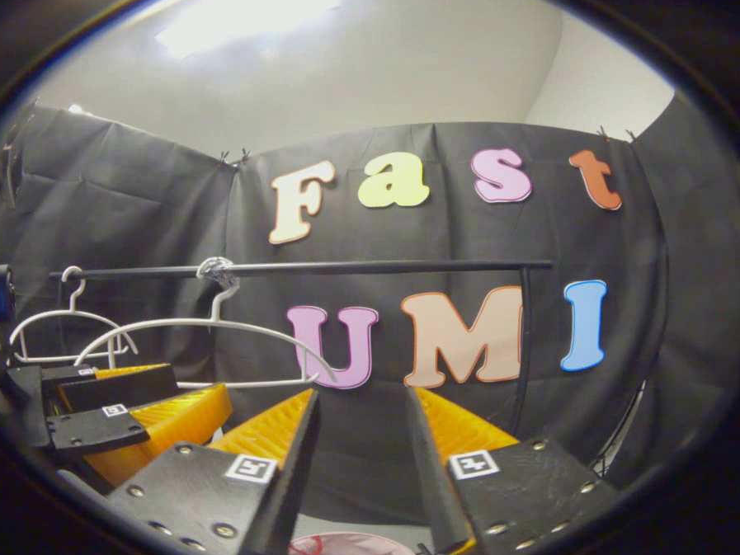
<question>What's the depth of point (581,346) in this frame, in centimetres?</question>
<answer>Roughly 53.9 cm.</answer>
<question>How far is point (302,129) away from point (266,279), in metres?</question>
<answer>Roughly 0.815 m.</answer>
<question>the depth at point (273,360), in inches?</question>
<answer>Roughly 31.3 in.</answer>
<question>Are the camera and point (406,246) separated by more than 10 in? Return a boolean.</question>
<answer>True</answer>
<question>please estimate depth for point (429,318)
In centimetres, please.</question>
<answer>Roughly 67.6 cm.</answer>
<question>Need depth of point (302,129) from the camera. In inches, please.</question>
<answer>Roughly 40.3 in.</answer>
